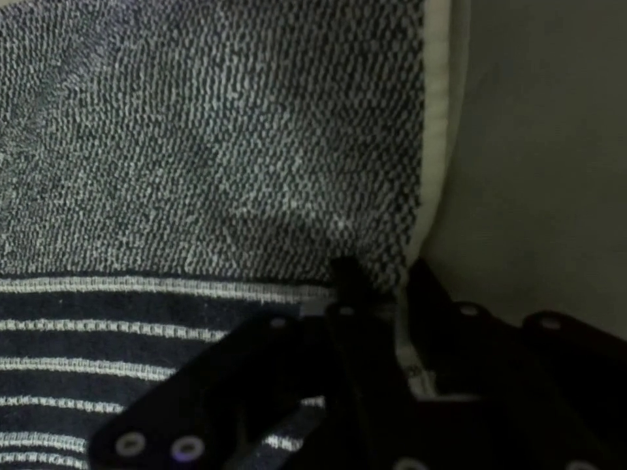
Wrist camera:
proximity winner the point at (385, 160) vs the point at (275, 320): the point at (275, 320)
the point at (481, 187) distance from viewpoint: 166 millimeters
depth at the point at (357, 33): 151 millimeters
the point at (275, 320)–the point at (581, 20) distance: 132 millimeters
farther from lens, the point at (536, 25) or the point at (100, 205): the point at (100, 205)
